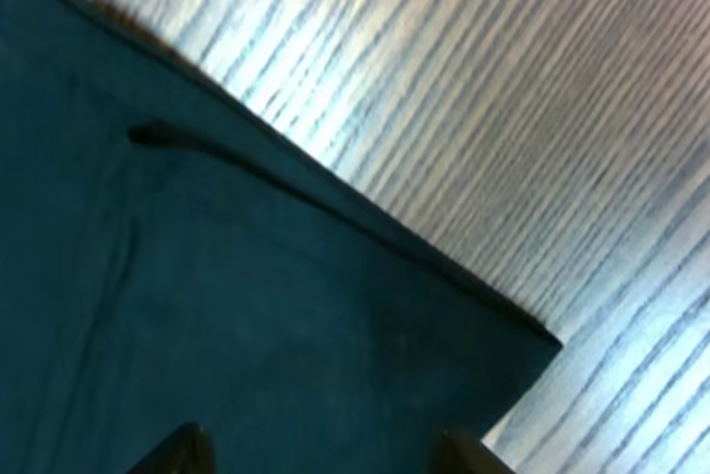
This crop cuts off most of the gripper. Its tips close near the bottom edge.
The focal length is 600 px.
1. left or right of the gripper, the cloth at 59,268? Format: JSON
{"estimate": "left"}
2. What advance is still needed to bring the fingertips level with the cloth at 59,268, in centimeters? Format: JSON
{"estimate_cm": 12.0}
